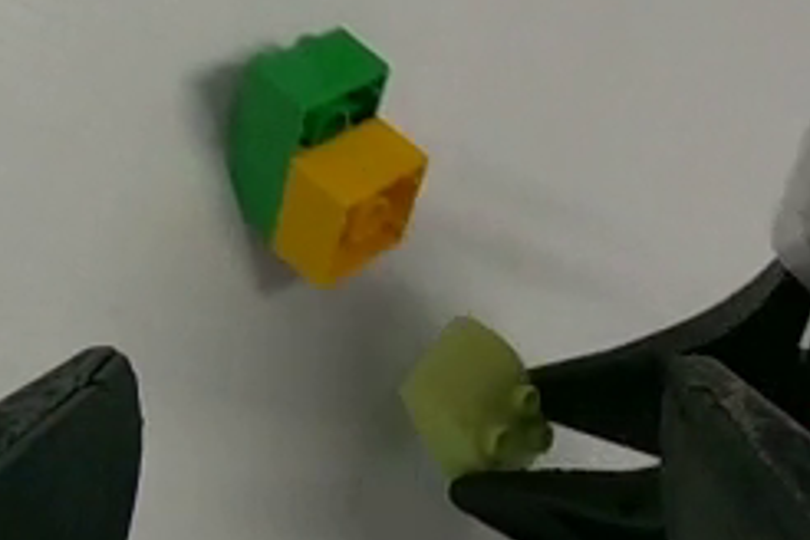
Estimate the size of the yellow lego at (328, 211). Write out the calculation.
Actual size ≈ 4.4 cm
Endpoints: (275, 245), (423, 151)
Size in the image = √((423 - 275)² + (245 - 151)²) = 175 px
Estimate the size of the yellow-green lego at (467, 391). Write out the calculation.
Actual size ≈ 4.1 cm
Endpoints: (440, 336), (504, 466)
Size in the image = √((504 - 440)² + (466 - 336)²) = 145 px
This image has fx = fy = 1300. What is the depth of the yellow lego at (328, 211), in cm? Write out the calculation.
Distance = focal length × actual size / size in the image = 1300 × 4.4 / 175 = 32.7 cm
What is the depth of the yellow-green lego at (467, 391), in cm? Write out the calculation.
Distance = focal length × actual size / size in the image = 1300 × 4.1 / 145 = 36.8 cm
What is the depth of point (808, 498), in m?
0.10
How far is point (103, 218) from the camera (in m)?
0.31
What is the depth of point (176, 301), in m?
0.33
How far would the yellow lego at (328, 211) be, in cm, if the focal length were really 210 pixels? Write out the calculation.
Distance = focal length × actual size / size in the image = 210 × 4.4 / 175 = 5.3 cm
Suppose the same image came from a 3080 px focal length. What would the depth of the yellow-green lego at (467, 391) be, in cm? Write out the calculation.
Distance = focal length × actual size / size in the image = 3080 × 4.1 / 145 = 87.1 cm
